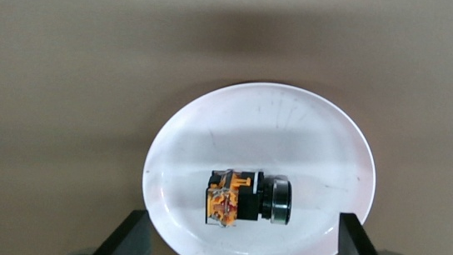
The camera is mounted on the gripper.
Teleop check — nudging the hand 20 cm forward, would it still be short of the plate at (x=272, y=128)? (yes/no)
no
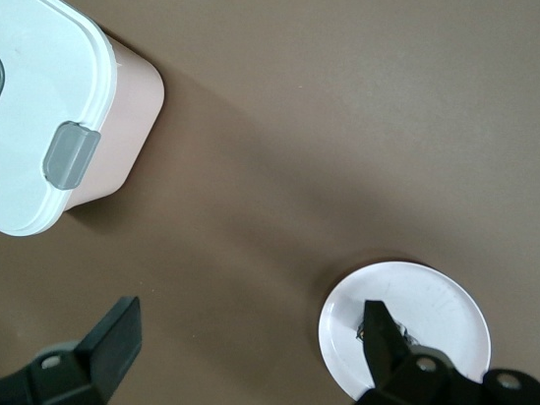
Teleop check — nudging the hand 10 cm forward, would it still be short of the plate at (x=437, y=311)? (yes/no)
yes
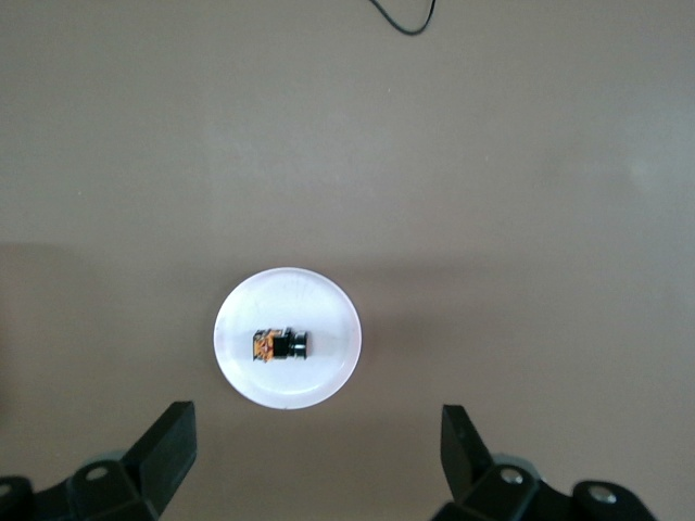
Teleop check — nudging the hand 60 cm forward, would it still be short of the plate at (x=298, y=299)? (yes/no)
no
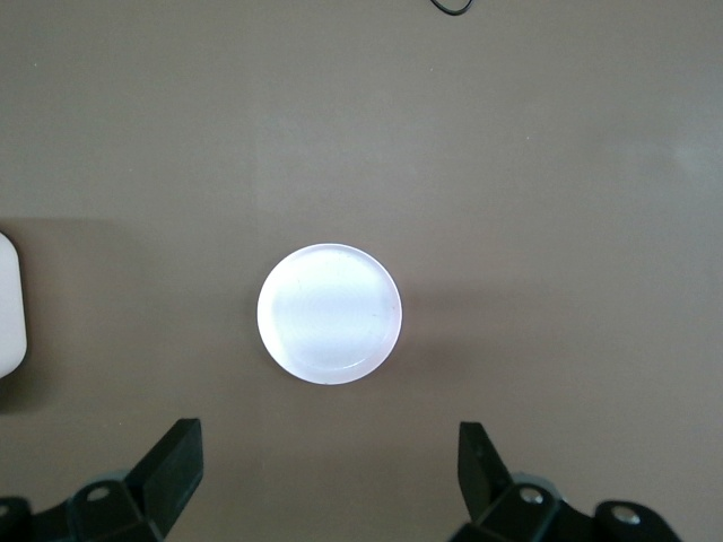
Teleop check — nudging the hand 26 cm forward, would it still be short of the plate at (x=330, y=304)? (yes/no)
yes
